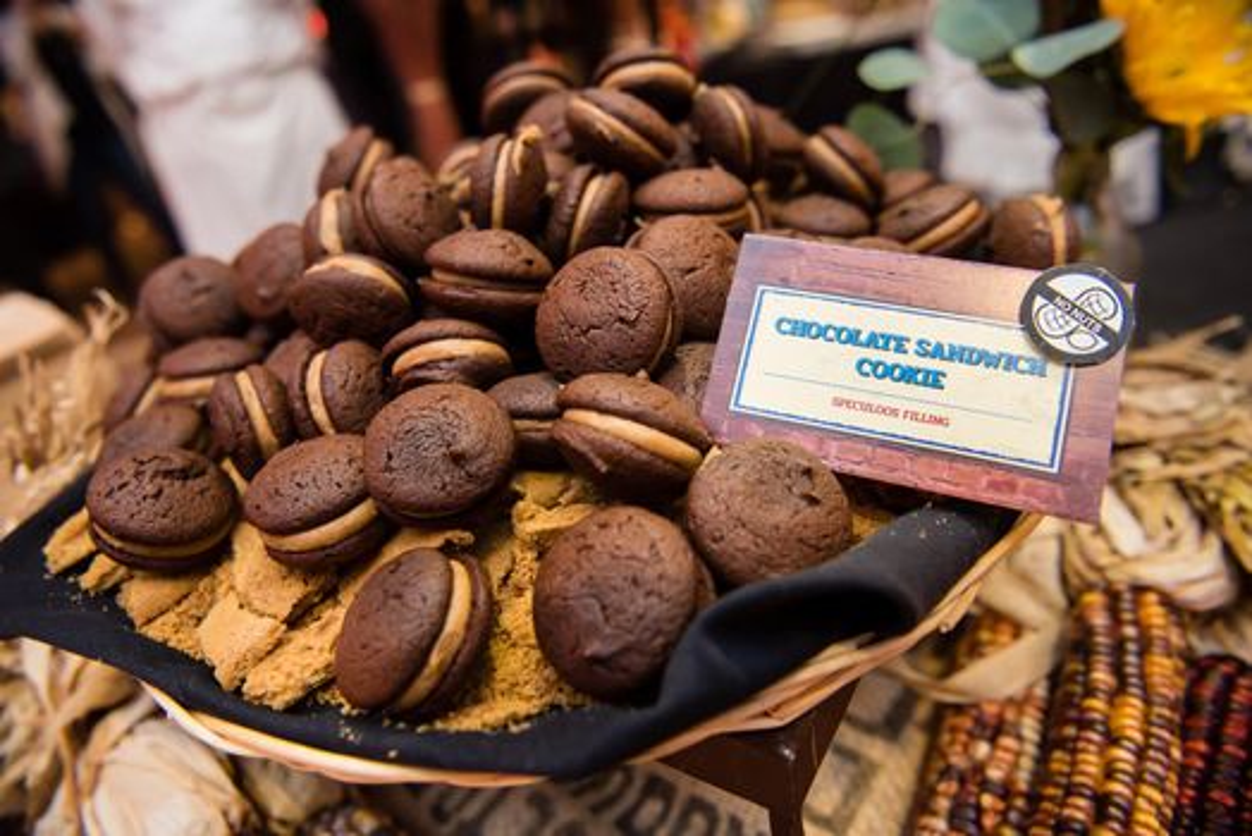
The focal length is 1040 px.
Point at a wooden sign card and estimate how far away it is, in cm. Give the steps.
Position in the image: (928, 371)
Edge pixels: (722, 333), (1114, 404)
Span in pixels = sqrt((1114 - 722)^2 + (404 - 333)^2) = 398 px
Real span ≈ 12.4 cm
Distance from the camera = focal length * real span / span in pixels = 1040 * 12.4 / 398 = 32.4 cm
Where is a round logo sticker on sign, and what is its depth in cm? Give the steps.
Position in the image: (1078, 314)
Edge pixels: (1023, 299), (1133, 328)
Span in pixels = sqrt((1133 - 1023)^2 + (328 - 299)^2) = 114 px
Real span ≈ 3.4 cm
Distance from the camera = focal length * real span / span in pixels = 1040 * 3.4 / 114 = 31.0 cm
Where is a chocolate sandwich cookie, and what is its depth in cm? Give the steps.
Position in the image: (615, 600)
Edge pixels: (584, 691), (646, 512)
Span in pixels = sqrt((646 - 584)^2 + (691 - 512)^2) = 189 px
Real span ≈ 5.3 cm
Distance from the camera = focal length * real span / span in pixels = 1040 * 5.3 / 189 = 29.2 cm
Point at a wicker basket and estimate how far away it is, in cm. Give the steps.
Position in the image: (729, 722)
Edge pixels: (178, 722), (1038, 521)
Span in pixels = sqrt((1038 - 178)^2 + (722 - 521)^2) = 883 px
Real span ≈ 24.3 cm
Distance from the camera = focal length * real span / span in pixels = 1040 * 24.3 / 883 = 28.6 cm
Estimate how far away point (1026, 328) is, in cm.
31.6
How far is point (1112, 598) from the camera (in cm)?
40.2
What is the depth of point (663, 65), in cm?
42.9
